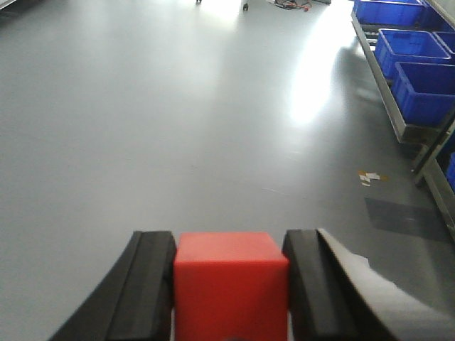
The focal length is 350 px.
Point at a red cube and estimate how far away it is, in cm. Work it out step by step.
Position in the image: (231, 273)
Edge pixels: (175, 286), (287, 286)
Apparent span = 287 - 175 = 112 px
Actual span ≈ 3.2 cm
Depth = focal length · actual span / apparent span = 350 · 3.2 / 112 = 10.0 cm
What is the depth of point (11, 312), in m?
1.03
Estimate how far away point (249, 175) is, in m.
1.62
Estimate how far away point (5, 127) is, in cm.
160.6
